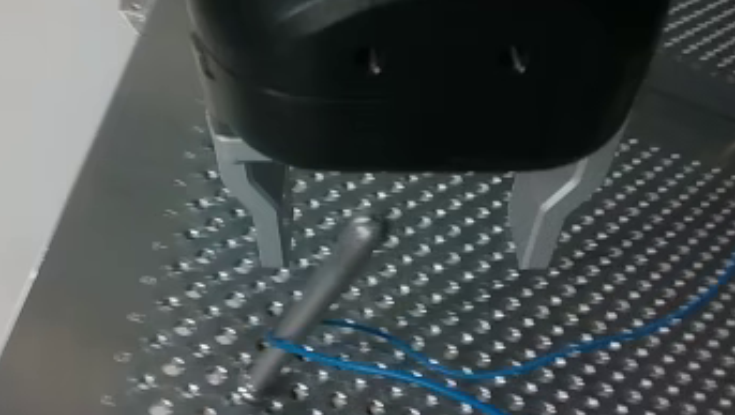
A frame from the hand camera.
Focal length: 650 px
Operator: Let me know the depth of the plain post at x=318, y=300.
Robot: 0.220 m from the camera.
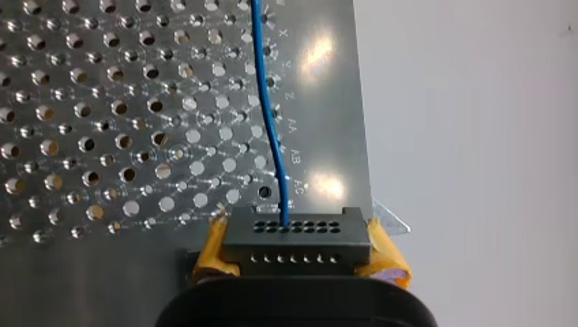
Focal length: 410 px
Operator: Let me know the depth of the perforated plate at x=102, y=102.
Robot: 0.240 m from the camera.
